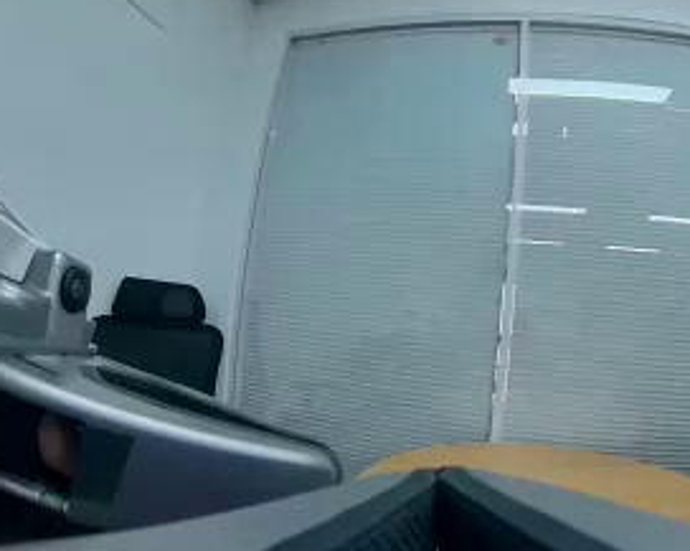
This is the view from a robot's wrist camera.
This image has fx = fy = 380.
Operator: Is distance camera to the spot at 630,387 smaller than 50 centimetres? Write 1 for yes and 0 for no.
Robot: 0
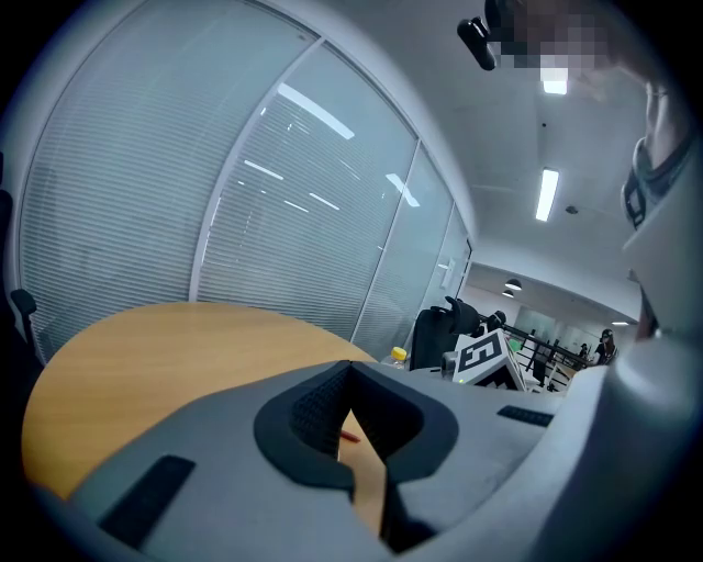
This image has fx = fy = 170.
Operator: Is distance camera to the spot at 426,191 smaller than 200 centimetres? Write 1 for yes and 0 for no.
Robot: 1
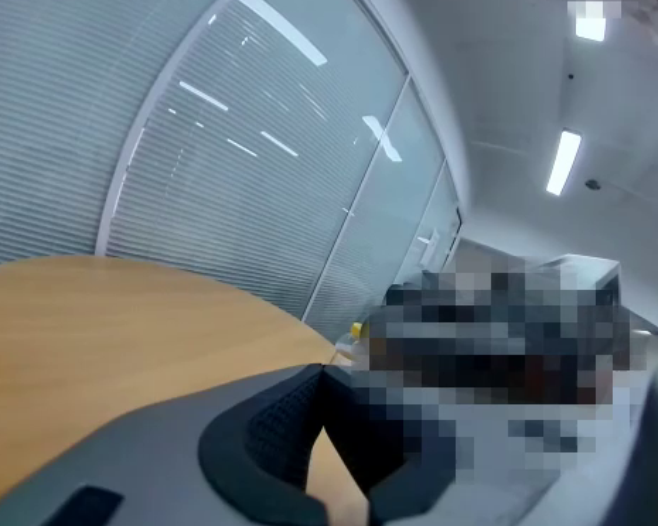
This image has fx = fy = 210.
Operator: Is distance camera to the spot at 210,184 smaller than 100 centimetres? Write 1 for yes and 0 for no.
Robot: 1
